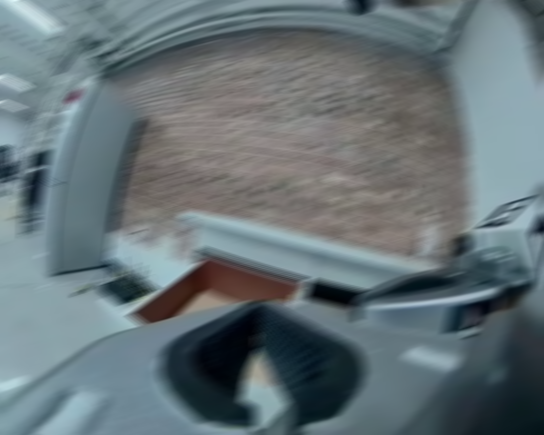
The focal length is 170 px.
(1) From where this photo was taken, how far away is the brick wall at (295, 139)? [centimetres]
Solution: about 96.9cm
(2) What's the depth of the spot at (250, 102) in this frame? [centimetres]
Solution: about 103.4cm
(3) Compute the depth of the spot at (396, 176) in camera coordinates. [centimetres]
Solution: about 86.6cm
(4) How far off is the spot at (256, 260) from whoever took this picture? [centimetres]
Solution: about 41.1cm
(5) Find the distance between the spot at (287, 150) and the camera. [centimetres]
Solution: about 97.3cm
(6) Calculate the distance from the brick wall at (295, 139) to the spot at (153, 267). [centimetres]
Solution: about 134.0cm
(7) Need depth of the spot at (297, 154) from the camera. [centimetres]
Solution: about 96.2cm
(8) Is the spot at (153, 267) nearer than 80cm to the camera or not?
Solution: no
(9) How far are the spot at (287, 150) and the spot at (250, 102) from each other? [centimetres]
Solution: about 46.9cm
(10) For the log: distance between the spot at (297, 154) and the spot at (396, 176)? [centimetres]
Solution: about 60.4cm
